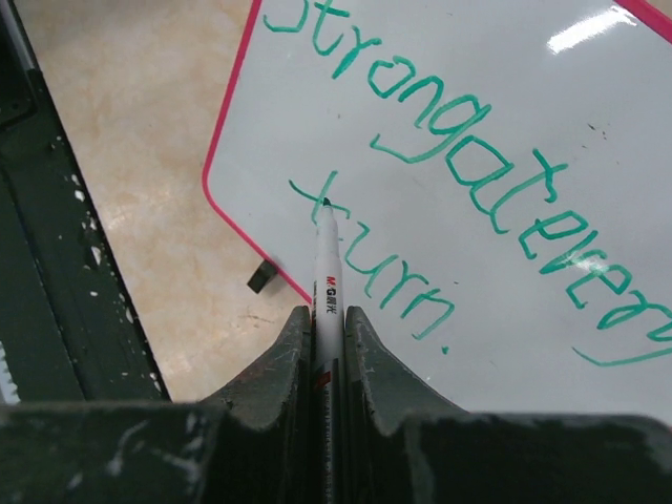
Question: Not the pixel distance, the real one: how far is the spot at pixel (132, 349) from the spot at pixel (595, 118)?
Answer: 38.7 cm

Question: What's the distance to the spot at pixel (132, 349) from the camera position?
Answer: 40.3 cm

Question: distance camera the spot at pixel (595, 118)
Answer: 20.2 cm

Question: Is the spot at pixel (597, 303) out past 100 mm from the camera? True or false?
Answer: true

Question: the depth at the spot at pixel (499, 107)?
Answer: 22.4 cm

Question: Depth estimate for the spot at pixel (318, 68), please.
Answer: 27.3 cm

